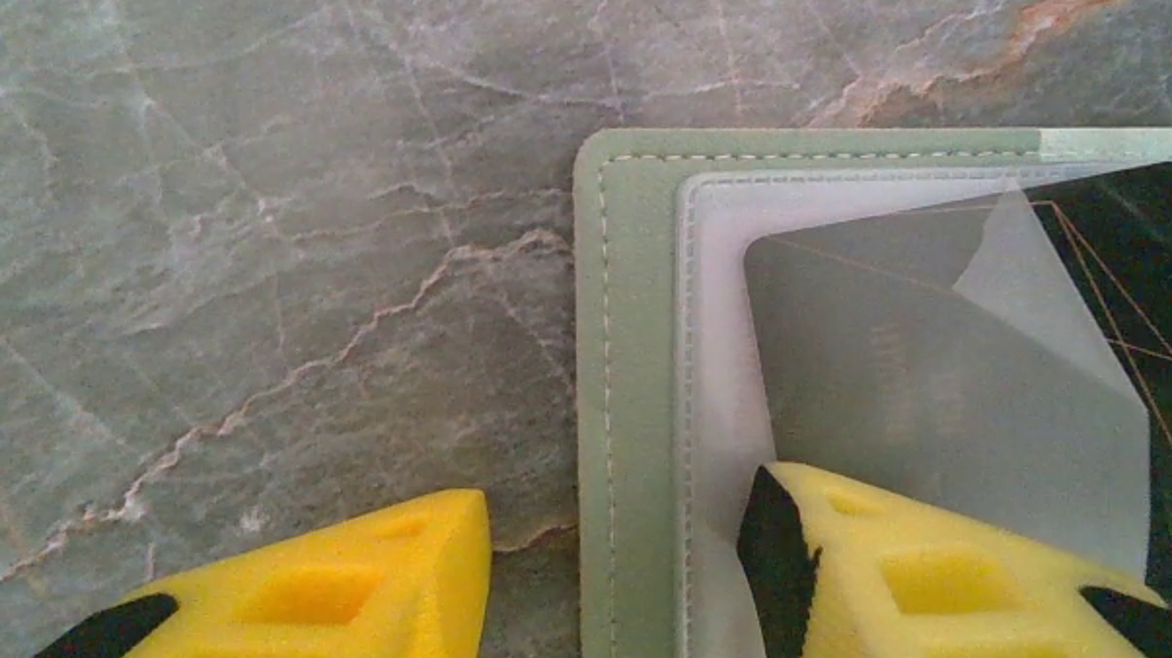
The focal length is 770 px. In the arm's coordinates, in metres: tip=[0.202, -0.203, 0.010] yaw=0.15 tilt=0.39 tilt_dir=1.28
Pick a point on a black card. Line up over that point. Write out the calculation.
Black card: pixel (1169, 324)
Where the gripper would land: (620, 500)
Error right in the picture ≈ 0.069 m
Error up in the picture ≈ 0.021 m
Picture right, in the arm's axes = (cos(yaw), sin(yaw)) = (cos(0.15), sin(0.15)) = (0.989, 0.149)
Picture up, in the arm's axes = (-sin(yaw), cos(yaw)) = (-0.149, 0.989)
Move = error right × picture right + error up × picture up = 0.069 × (0.989, 0.149) + 0.021 × (-0.149, 0.989) = (0.065, 0.031) m
Target = tip + move = (0.202, -0.203) + (0.065, 0.031) = (0.267, -0.172) m
Distance to move = √(0.065² + 0.031²) = 0.072 m
Lined up already (within 0.02 m)? 0.072 ≥ 0.02, so no
